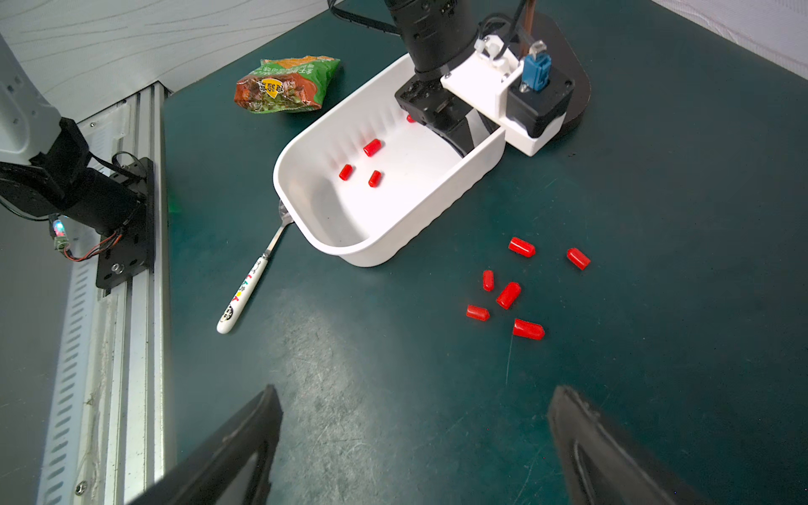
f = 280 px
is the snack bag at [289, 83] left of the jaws yep
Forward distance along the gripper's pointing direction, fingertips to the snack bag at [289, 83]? approximately 36.5 cm
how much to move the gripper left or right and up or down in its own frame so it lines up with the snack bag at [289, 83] left by 16.4 cm, up by 10.2 cm
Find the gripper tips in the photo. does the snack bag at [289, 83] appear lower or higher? higher
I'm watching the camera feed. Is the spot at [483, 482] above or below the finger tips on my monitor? below
